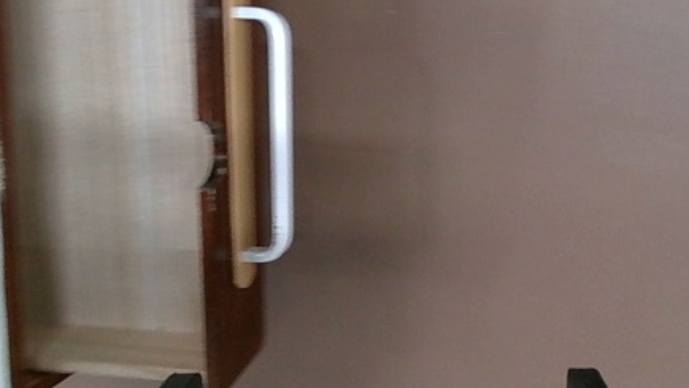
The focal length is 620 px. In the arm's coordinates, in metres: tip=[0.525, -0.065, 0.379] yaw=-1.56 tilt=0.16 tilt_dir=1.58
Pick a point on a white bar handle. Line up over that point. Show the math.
White bar handle: pixel (280, 34)
Going straight down, the gripper lands at: (478, 142)
Offset right in the image ≈ -0.119 m
Offset up in the image ≈ 0.090 m
Image right, in the arm's axes = (cos(yaw), sin(yaw)) = (cos(-1.56), sin(-1.56)) = (0.011, -1.000)
Image up, in the arm's axes = (-sin(yaw), cos(yaw)) = (1.000, 0.011)
Move = offset right × image right + offset up × image up = -0.119 × (0.011, -1.000) + 0.090 × (1.000, 0.011) = (0.089, 0.120) m
Goal = tip + move = (0.525, -0.065) + (0.089, 0.120) = (0.614, 0.055) m
Length of the move = √(0.089² + 0.120²) = 0.149 m
Lined up before the move (within 0.02 m)? 0.149 ≥ 0.02, so no
